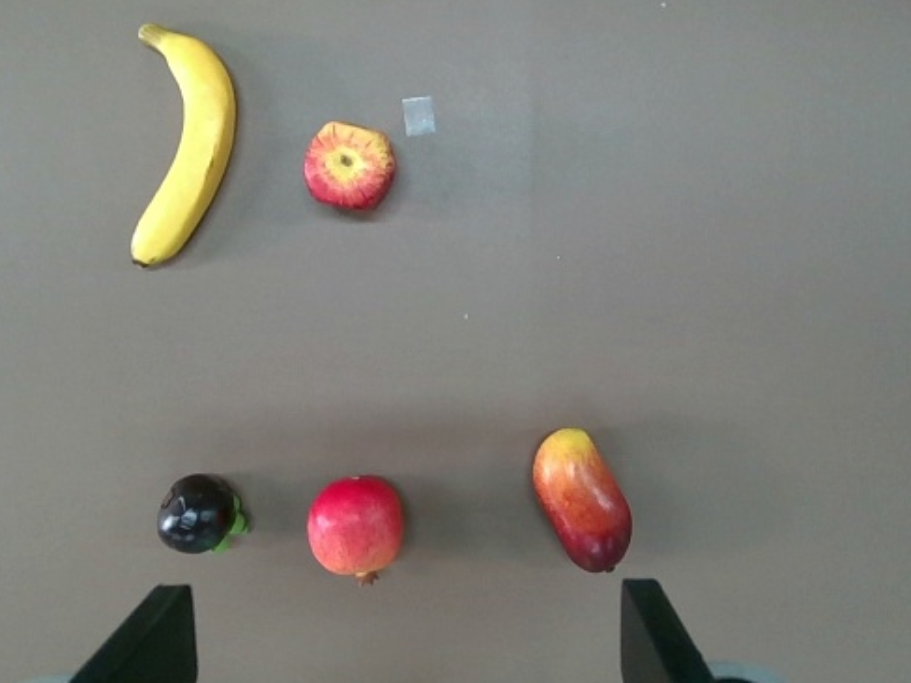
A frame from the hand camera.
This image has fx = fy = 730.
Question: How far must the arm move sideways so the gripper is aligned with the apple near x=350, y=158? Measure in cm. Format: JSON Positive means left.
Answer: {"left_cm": 7.1}

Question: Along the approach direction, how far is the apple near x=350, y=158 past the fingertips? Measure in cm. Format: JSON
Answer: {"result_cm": 39.1}

